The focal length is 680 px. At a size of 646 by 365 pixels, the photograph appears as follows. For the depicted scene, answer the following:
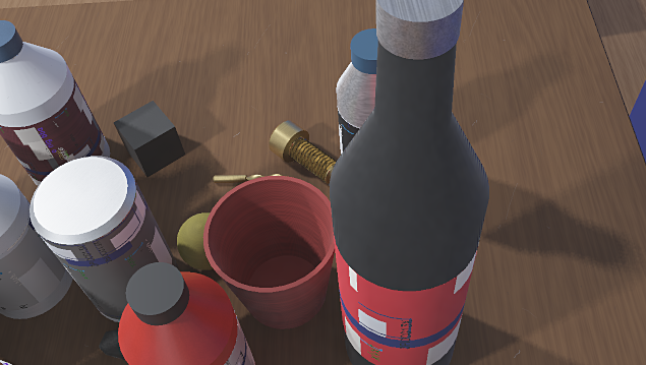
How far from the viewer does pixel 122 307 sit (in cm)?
47.1

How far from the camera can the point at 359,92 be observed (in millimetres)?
463

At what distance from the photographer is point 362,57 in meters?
0.443

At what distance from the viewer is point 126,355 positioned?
1.220ft

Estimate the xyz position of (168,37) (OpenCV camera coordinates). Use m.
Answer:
(-0.154, -0.145, 0.674)

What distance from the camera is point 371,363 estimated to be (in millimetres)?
428

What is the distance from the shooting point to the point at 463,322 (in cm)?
48.0

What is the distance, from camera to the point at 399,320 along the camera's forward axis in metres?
0.362

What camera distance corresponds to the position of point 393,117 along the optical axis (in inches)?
10.46

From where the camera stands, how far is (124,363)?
1.572 feet

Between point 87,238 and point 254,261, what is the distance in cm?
14.0

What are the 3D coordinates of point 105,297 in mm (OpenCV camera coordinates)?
(-147, 78, 457)

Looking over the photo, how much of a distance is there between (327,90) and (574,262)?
10.16 inches

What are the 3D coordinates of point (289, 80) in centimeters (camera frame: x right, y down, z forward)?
(-3.1, -9.4, 62.8)

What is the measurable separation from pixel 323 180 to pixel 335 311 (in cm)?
10.9
